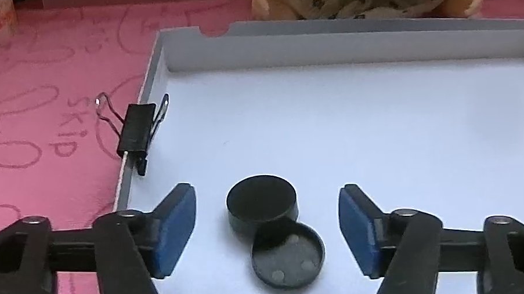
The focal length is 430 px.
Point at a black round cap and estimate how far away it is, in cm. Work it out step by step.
Location: (262, 203)
Opposite edges: (229, 213), (294, 190)
Apparent size = √((294 - 229)² + (213 - 190)²) = 69 px
Physical size ≈ 3.3 cm
Depth = focal length × physical size / apparent size = 430 × 3.3 / 69 = 20.6 cm
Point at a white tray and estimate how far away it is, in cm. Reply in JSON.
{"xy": [389, 54], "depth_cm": 30.0}
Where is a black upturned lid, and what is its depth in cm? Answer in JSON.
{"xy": [287, 255], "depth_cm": 18.8}
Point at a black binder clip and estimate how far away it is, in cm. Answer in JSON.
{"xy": [139, 130], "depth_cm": 20.9}
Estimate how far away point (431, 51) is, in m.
0.30
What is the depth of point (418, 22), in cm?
29.0
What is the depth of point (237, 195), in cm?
20.5
